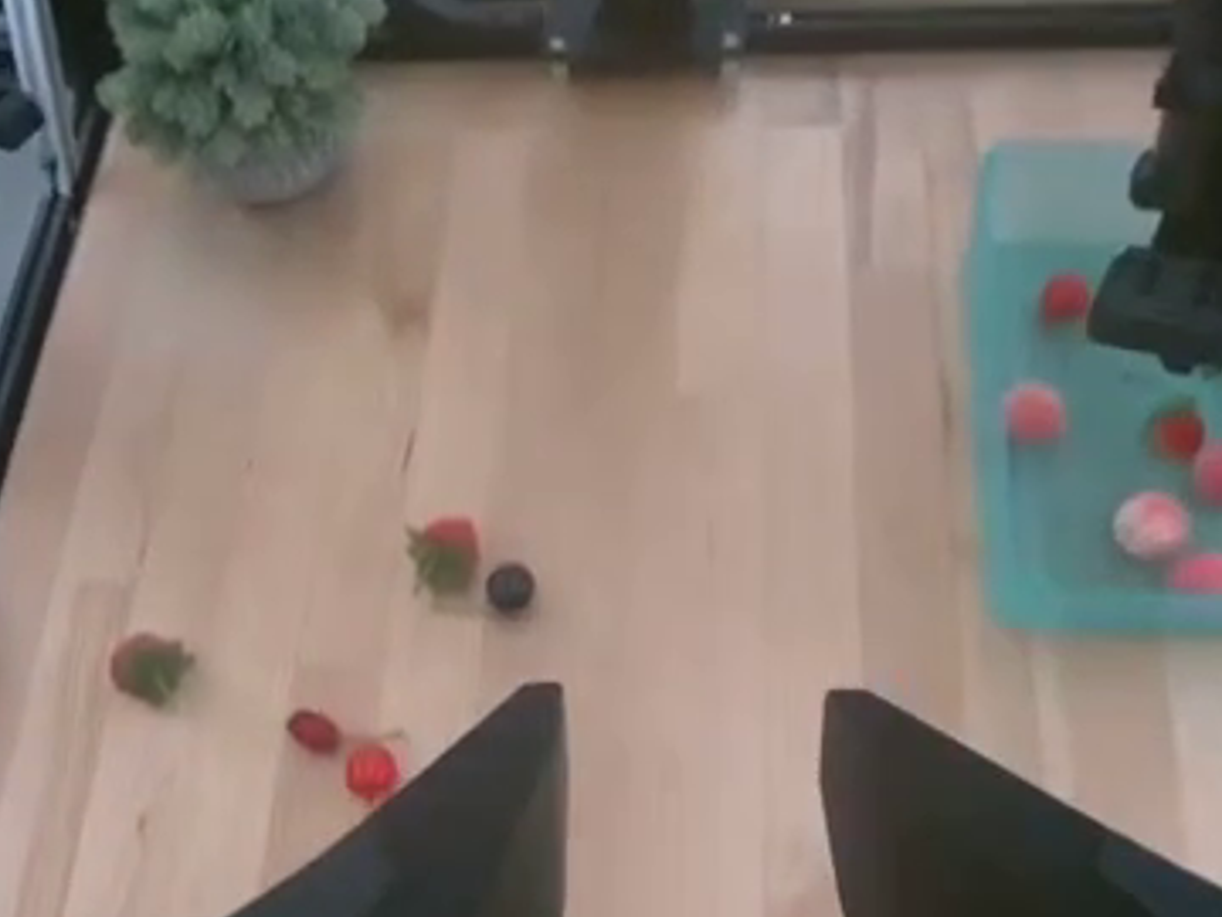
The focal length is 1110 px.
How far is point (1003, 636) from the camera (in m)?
0.531
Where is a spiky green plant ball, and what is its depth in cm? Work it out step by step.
Location: (239, 52)
Endpoints: (100, 86), (354, 86)
Size in pixels = 354 - 100 = 254 px
True size ≈ 13.5 cm
Depth = focal length · true size / size in pixels = 1110 · 13.5 / 254 = 59.0 cm
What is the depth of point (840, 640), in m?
0.537
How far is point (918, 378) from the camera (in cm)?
58.9
